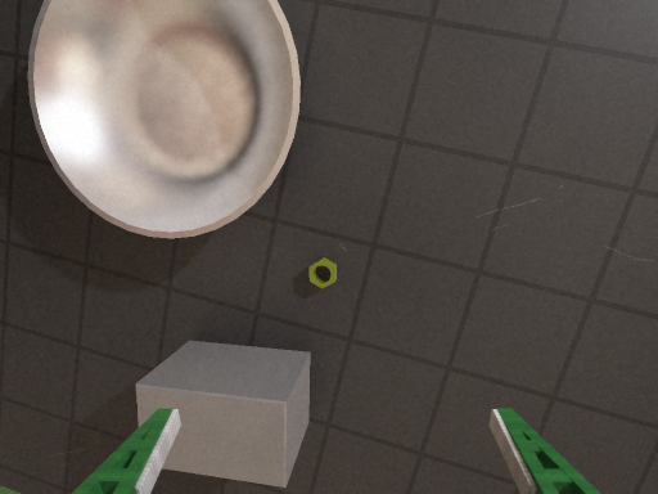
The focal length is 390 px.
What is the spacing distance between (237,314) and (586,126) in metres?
0.190

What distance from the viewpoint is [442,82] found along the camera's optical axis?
17.5 centimetres

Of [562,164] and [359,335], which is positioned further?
[359,335]

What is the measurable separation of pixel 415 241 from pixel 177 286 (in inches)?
5.15

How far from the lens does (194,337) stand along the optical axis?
0.219 metres

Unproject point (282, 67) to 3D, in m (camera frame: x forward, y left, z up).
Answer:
(0.167, 0.020, 0.077)

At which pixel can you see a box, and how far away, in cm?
(231,409), 16.6 cm

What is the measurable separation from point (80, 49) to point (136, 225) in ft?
0.287

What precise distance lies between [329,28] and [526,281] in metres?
0.149

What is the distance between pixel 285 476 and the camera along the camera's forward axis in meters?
0.168

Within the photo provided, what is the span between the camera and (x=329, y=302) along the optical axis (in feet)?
0.663

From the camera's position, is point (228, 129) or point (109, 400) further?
point (109, 400)

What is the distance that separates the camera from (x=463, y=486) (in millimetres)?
208

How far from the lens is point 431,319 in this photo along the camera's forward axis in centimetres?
19.5

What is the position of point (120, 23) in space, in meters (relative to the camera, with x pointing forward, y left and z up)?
(0.183, 0.098, 0.105)

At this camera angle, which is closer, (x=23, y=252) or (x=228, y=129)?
(x=228, y=129)

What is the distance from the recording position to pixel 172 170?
0.653 feet

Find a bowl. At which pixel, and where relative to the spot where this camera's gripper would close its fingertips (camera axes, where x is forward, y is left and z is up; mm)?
[165,107], offset (99, 83, 111)

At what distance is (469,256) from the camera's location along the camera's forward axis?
7.34 inches

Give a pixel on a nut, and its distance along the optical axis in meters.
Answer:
(316, 278), 0.197 meters
